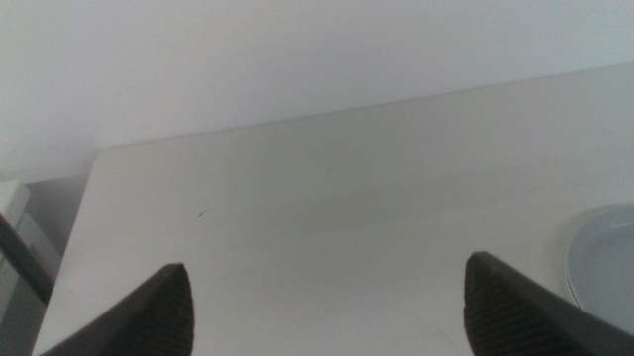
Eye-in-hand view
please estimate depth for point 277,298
Around 16.2 in.
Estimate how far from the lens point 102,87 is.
The depth is 22.1 in.
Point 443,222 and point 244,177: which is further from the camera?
Looks like point 244,177.
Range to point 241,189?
Around 21.1 in.
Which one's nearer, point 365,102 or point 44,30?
Point 44,30 sits closer.
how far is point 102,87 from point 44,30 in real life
That's roughly 3.4 in.
